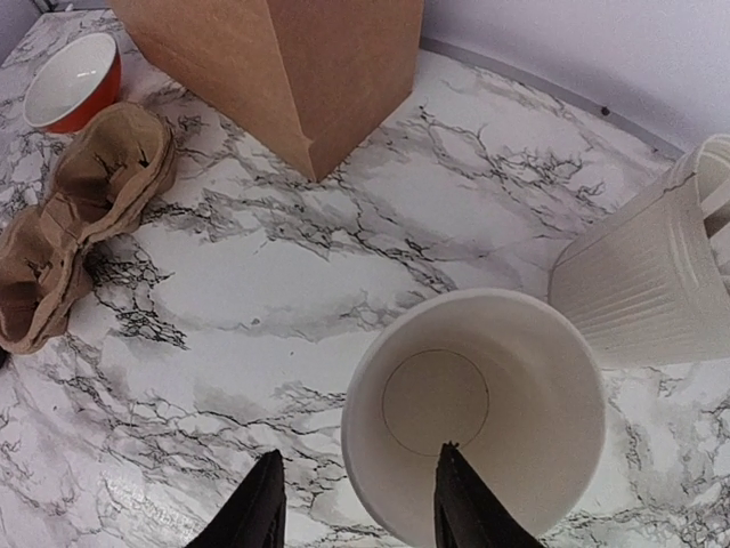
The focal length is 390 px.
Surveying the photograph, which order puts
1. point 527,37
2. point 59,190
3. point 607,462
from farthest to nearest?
point 527,37, point 59,190, point 607,462

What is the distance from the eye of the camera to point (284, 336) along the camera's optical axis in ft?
0.858

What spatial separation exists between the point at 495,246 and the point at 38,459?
0.421 meters

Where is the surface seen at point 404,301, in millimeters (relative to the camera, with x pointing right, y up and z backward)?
(33, -21, -265)

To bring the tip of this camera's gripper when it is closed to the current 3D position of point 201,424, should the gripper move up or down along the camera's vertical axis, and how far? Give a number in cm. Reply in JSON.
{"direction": "down", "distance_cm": 5.5}

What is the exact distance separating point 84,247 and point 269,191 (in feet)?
0.480

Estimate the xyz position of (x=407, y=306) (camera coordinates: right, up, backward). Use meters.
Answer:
(0.035, -0.024, -0.264)

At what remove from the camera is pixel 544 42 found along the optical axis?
29.4cm

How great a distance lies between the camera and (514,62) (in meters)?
0.330

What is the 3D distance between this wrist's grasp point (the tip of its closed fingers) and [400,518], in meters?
0.035

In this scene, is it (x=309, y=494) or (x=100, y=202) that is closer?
(x=309, y=494)

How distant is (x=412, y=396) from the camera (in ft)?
0.705

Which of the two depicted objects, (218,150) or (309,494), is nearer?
(309,494)

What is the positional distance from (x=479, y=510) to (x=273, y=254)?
0.236m

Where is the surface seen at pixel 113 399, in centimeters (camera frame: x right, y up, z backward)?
(-18.5, -9.8, -25.1)

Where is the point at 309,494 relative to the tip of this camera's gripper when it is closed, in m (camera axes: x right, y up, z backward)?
(-0.032, -0.097, -0.139)

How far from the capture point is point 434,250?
0.274 metres

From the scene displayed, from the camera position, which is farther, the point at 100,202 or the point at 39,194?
the point at 39,194

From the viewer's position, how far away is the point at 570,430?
4.90 inches

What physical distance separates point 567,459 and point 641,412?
0.189 metres

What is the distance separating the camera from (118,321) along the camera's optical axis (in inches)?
10.54

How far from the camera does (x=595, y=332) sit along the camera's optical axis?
0.680 ft

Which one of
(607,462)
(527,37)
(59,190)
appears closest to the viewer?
(607,462)

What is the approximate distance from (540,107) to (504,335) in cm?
25.1

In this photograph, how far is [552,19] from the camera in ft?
0.876

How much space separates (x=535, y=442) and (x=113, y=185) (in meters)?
0.344

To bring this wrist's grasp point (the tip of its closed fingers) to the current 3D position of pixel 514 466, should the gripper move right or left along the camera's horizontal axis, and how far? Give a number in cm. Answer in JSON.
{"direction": "right", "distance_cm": 6.7}
